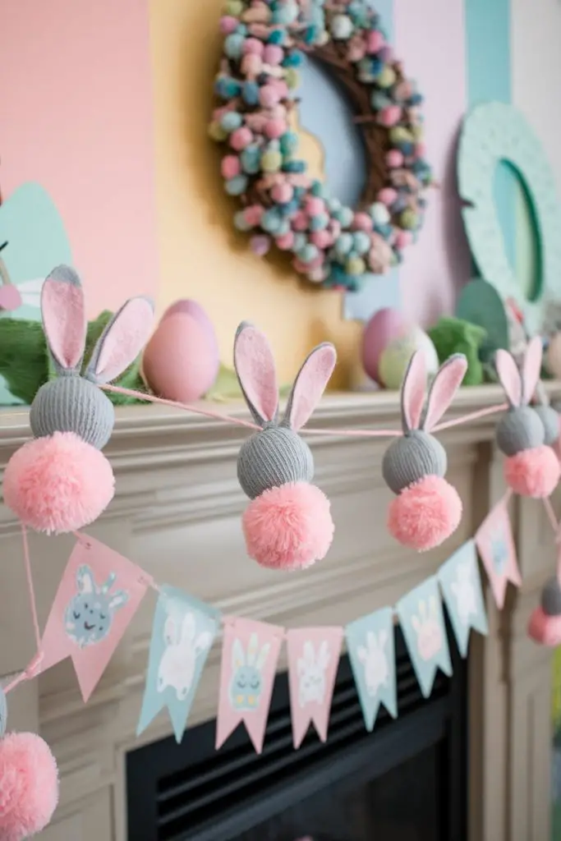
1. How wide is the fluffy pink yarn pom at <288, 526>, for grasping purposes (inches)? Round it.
2 in
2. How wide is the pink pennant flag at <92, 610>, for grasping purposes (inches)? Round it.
2 in
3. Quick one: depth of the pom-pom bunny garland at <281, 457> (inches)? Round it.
30 in
